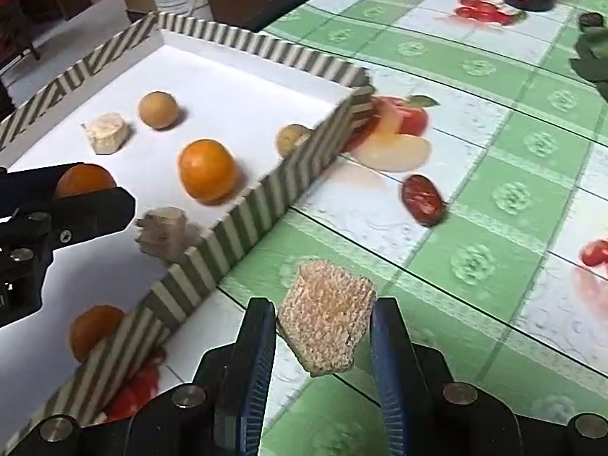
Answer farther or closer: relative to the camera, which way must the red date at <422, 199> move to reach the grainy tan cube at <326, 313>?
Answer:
Closer.
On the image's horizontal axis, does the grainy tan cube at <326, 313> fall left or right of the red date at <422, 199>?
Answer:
Left.
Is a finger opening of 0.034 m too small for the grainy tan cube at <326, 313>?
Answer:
No.
